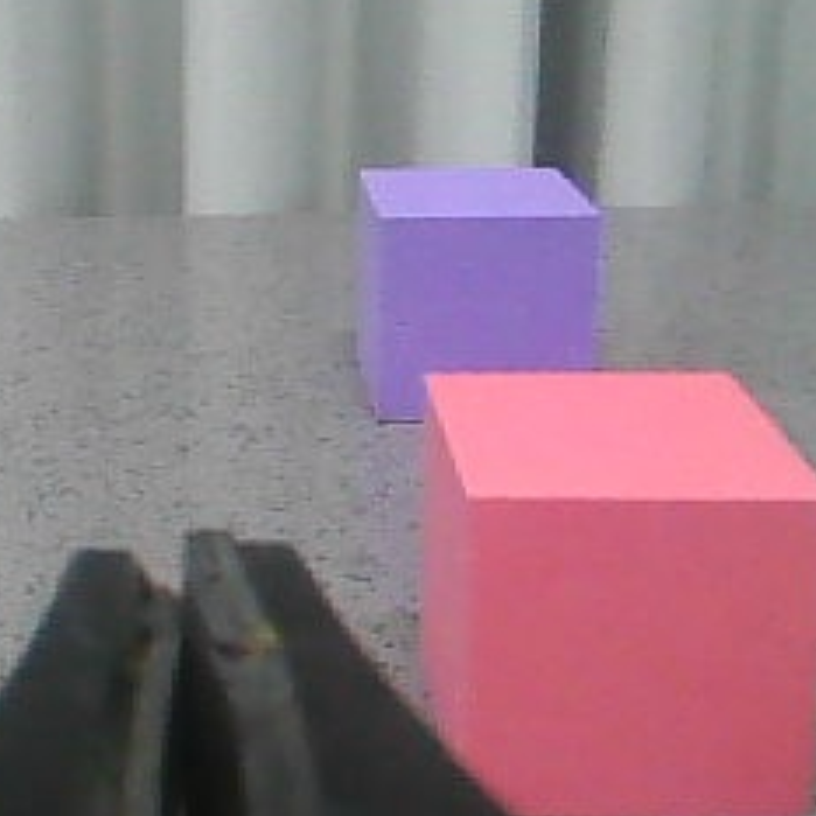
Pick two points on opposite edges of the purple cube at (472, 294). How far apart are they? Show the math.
True size ≈ 6.4 cm
Edge pixels: (362, 294), (597, 294)
Size in the image = 597 - 362 = 235 px
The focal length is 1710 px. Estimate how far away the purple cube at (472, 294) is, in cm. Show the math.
Distance from the camera = focal length × true size / size in the image = 1710 × 6.4 / 235 = 46.6 cm
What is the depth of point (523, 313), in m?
0.476
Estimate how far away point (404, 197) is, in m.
0.489
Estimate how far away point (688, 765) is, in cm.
29.6
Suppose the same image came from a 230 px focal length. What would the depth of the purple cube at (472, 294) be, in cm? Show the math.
Distance from the camera = focal length × true size / size in the image = 230 × 6.4 / 235 = 6.3 cm
